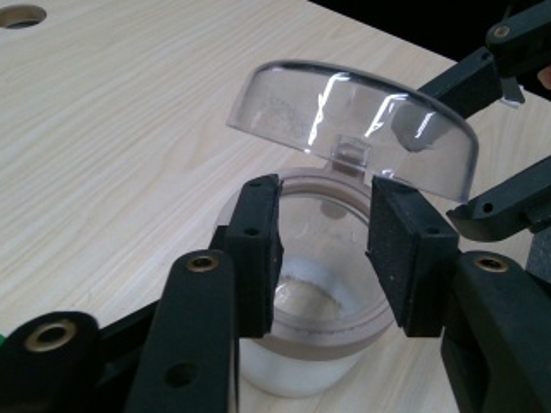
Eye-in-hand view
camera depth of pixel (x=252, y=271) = 3 inches.
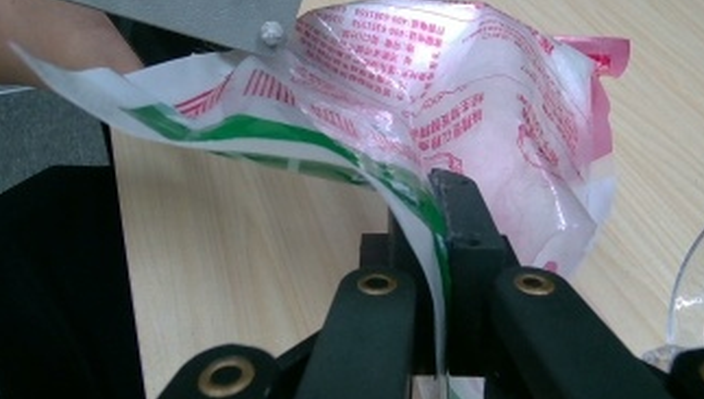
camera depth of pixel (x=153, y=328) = 10 inches.
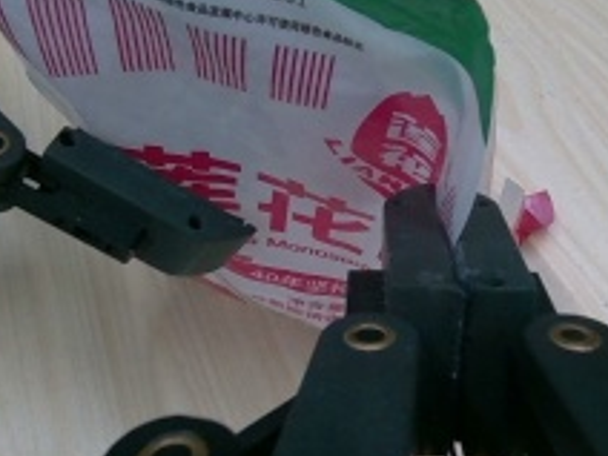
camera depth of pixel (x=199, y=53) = 4 inches.
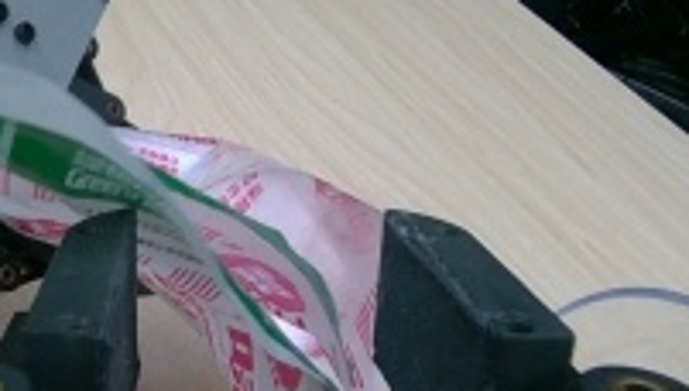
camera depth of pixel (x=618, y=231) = 18 inches.
